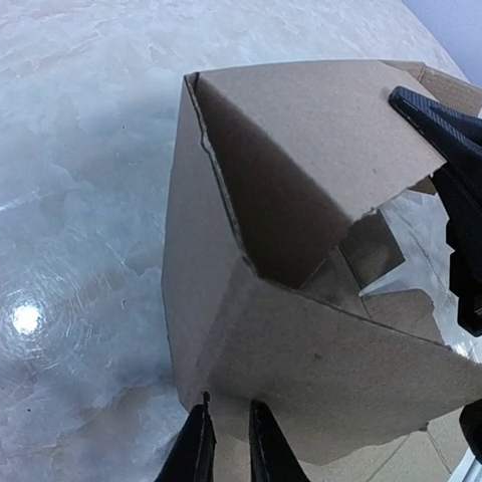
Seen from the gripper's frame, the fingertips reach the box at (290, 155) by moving 1.3 cm to the right, 7.0 cm up and 1.6 cm forward.
